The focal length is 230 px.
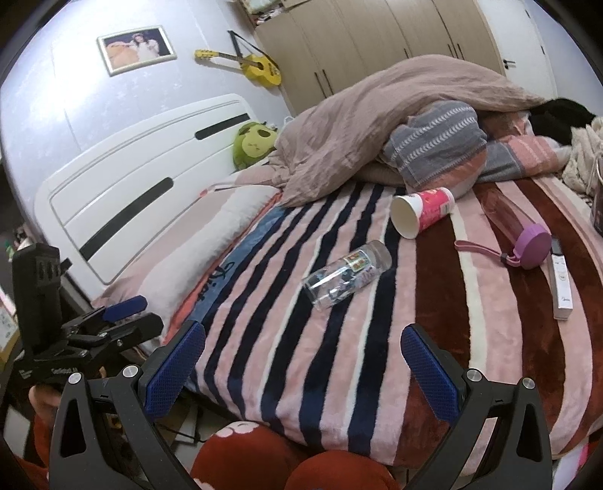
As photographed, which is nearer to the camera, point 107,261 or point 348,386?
point 348,386

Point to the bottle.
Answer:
[516, 230]

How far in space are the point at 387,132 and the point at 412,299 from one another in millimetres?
448

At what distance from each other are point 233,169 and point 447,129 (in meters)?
1.13

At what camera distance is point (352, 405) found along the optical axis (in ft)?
0.77

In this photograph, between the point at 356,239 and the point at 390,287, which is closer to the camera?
the point at 390,287

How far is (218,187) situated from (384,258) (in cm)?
82.0

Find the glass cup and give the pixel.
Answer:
(346, 274)

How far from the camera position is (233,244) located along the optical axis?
65.7 cm

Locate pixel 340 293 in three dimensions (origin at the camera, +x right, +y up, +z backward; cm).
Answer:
(6.1, -5.4, -34.8)

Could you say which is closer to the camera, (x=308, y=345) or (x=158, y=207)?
(x=308, y=345)

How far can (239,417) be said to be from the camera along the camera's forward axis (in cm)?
35.0

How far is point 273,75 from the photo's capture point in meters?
1.65

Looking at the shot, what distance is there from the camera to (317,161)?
679 mm

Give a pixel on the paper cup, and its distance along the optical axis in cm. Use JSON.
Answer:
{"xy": [422, 213], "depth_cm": 36.0}

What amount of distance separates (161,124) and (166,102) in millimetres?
280

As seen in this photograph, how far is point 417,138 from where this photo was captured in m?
0.43

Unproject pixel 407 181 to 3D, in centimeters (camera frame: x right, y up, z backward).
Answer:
(25.7, 18.3, -49.6)

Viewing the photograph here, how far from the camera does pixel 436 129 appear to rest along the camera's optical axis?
38.6cm

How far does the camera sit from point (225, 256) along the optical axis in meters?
0.62
